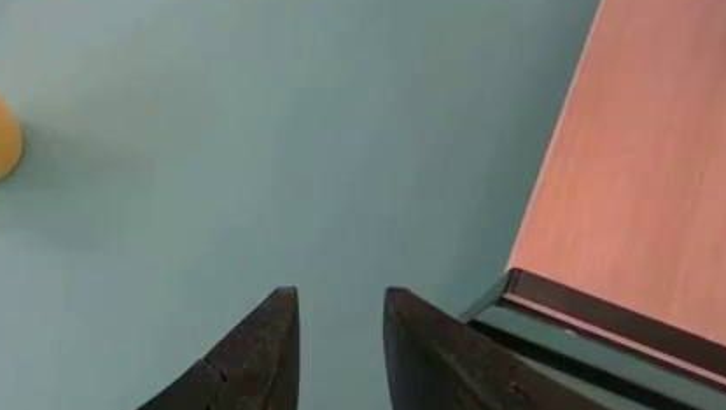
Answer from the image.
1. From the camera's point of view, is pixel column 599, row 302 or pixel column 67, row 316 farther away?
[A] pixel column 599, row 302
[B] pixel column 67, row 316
B
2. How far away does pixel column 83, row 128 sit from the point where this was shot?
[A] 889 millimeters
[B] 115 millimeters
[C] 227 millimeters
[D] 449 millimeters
D
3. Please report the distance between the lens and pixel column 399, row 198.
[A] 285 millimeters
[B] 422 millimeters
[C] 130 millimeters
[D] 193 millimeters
B
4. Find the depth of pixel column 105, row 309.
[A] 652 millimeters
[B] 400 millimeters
B
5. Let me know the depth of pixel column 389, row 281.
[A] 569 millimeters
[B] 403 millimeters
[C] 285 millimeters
B
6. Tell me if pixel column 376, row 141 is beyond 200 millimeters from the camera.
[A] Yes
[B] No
A
